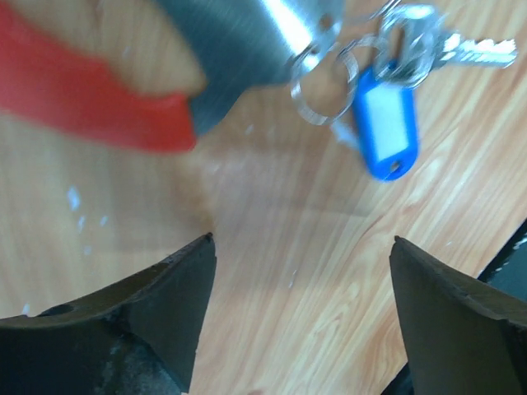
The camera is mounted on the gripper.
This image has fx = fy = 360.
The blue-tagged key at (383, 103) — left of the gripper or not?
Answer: nope
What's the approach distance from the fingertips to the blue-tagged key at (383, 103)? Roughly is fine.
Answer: 1 in
